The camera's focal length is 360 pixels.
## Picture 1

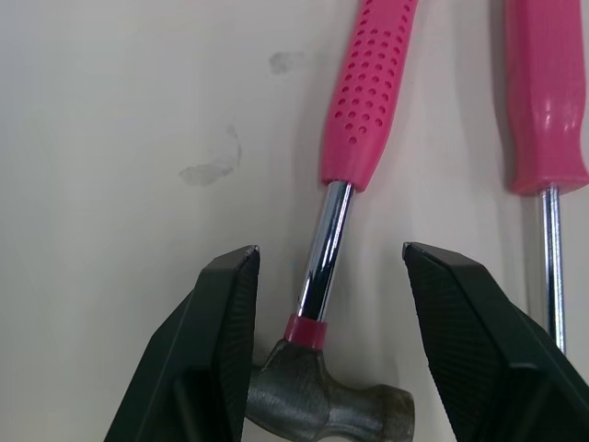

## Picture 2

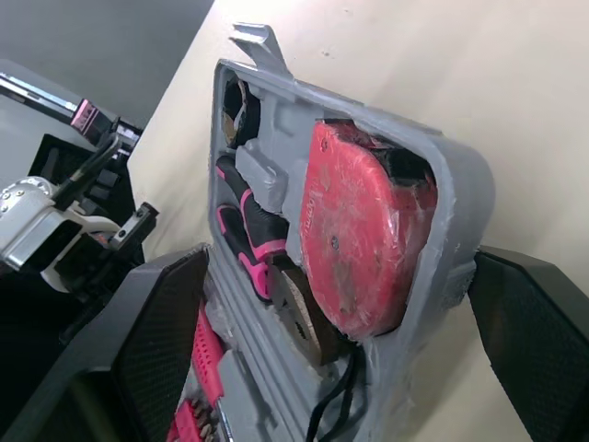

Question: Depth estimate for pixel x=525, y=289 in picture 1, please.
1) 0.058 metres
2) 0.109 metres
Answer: 2)

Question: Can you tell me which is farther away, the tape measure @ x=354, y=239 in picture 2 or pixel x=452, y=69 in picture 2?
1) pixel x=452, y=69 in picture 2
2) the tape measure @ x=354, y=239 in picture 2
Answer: 1)

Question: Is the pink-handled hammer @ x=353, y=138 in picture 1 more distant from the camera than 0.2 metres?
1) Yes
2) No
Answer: 2)

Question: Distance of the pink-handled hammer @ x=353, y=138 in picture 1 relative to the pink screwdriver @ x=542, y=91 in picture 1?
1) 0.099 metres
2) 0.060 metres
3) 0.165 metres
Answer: 2)

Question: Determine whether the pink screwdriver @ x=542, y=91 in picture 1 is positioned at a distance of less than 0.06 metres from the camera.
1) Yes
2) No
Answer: 2)

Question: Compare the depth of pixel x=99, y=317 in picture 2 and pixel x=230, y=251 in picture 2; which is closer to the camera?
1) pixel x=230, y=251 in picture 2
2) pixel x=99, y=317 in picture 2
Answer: 2)

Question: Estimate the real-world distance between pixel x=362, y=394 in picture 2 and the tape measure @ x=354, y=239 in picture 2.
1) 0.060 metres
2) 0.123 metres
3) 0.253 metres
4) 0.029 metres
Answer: 1)

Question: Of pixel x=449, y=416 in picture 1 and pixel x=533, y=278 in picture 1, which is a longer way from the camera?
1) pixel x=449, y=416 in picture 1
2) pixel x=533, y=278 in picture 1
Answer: 2)

